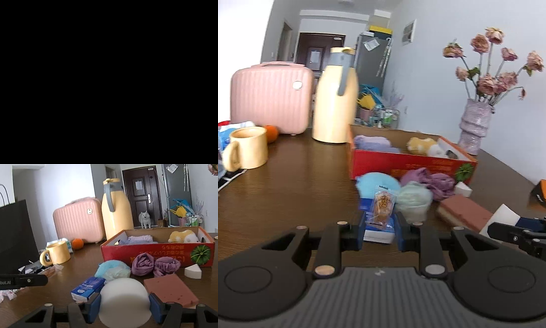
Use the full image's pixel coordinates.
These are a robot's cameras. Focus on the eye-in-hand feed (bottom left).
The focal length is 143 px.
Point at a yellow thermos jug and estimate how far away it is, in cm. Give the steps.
Position in the image: (116, 212)
Edges: (101, 210), (130, 205)
Apparent span = √((130 − 101)² + (210 − 205)²) = 29 px
Physical span ≈ 13.2 cm
Depth = focal length × physical span ÷ apparent span = 143 × 13.2 ÷ 29 = 65.1 cm
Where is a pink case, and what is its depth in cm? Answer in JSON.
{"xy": [78, 221], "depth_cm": 69.8}
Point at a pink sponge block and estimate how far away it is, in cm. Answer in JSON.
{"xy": [168, 290], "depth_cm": 23.9}
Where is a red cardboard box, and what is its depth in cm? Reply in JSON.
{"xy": [159, 253], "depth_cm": 37.3}
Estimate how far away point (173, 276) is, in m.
0.280
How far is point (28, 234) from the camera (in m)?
0.556
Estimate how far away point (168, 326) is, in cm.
6.4
